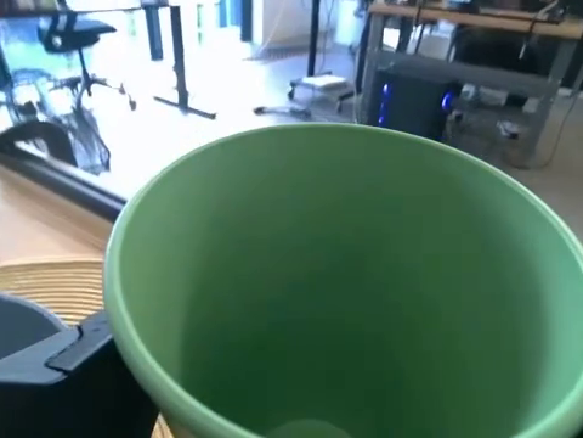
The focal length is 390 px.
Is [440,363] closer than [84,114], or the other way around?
[440,363]

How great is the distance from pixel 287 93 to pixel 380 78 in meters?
1.062

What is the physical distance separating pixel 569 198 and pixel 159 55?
11.360 feet

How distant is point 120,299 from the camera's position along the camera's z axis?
61mm

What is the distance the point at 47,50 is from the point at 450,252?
3.296m

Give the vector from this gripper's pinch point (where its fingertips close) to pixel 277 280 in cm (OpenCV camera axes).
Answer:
(-1.5, -0.1, 0.8)

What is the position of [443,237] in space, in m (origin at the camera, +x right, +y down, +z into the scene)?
(0.039, 0.005, 0.101)

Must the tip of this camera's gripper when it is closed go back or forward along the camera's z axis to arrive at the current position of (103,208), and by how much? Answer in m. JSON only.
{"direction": "forward", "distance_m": 0.255}

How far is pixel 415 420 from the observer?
11.3 centimetres

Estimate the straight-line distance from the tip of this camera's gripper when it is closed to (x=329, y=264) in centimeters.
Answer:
1.0

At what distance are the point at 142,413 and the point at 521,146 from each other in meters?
3.195

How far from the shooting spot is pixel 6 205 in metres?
0.376

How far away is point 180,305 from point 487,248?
0.246ft

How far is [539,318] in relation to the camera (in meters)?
0.078

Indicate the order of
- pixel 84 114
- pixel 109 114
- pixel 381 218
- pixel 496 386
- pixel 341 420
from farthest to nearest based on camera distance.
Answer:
1. pixel 109 114
2. pixel 84 114
3. pixel 341 420
4. pixel 381 218
5. pixel 496 386

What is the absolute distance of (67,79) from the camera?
2.809 metres

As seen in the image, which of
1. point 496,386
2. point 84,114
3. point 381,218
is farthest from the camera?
point 84,114

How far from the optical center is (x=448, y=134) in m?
2.944

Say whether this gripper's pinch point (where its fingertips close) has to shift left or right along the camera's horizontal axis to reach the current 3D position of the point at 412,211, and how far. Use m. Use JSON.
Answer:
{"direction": "right", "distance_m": 0.021}

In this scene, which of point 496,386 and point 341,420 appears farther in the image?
point 341,420

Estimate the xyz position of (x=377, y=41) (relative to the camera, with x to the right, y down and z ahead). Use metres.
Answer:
(0.601, -1.239, 2.773)

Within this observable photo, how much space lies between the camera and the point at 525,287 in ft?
0.272

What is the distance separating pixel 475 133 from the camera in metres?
3.005

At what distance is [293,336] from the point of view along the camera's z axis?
0.127 meters

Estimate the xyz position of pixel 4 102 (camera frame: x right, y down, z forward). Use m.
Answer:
(-1.741, -0.703, 2.383)

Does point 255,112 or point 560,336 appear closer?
point 560,336

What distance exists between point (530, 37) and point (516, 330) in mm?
3043
